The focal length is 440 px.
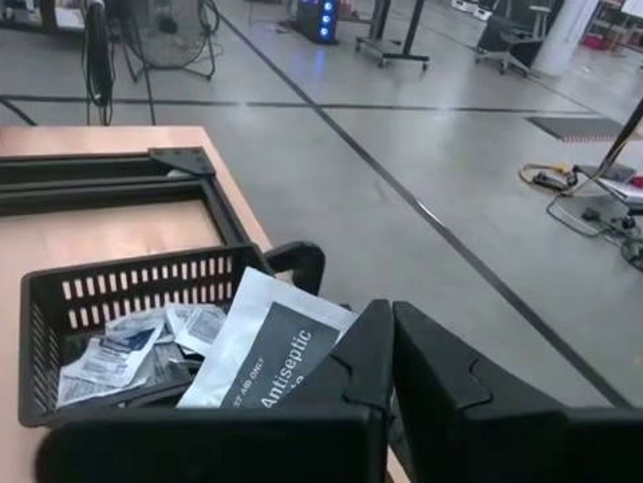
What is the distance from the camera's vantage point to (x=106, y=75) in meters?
1.172

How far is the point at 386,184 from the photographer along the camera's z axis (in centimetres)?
244.7

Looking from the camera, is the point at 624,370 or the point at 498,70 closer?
the point at 624,370

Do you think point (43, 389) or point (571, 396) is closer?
point (43, 389)

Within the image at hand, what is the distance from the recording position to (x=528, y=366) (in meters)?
1.532

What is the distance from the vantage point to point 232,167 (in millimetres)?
2288

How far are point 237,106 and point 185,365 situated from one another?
286.5 cm

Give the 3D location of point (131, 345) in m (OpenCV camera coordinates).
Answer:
(-0.122, 0.067, 0.287)

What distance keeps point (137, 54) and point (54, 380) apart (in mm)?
3186

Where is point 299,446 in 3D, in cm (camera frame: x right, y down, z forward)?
(-0.2, 1.7, 3.6)

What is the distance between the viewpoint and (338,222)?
2.062m

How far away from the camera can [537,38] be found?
4905mm

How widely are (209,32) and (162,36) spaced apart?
1.259ft

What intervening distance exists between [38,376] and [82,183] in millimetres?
248

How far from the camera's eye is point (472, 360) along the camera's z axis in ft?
0.231

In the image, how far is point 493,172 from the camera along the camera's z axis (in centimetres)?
287.4

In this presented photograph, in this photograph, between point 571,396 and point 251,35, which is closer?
point 571,396

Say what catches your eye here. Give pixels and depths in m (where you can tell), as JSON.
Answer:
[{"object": "black basket", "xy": [97, 302], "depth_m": 0.315}, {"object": "white antiseptic packet", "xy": [261, 356]}]
